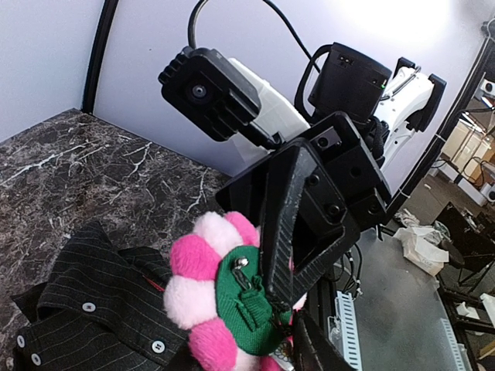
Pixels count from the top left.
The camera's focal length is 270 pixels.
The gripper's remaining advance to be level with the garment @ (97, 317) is 5 cm.
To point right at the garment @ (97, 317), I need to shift 12 cm left and 8 cm down.
